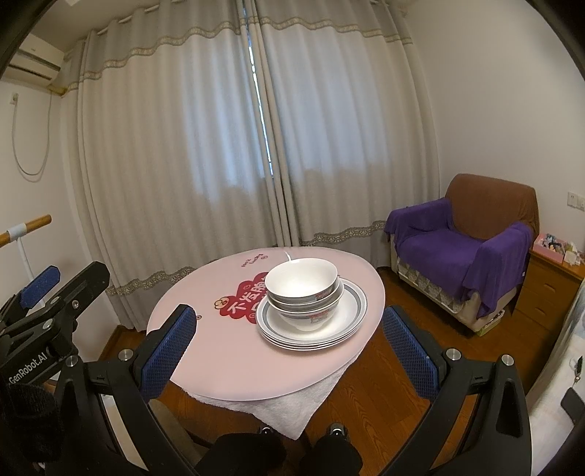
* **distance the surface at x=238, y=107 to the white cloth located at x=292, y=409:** 1416 mm.
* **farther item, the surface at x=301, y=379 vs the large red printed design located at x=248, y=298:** The large red printed design located at x=248, y=298.
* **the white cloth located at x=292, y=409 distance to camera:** 278 mm.
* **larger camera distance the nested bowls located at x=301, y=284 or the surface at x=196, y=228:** The surface at x=196, y=228.
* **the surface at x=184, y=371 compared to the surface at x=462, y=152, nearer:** The surface at x=184, y=371.
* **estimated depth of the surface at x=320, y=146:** 1323 mm.
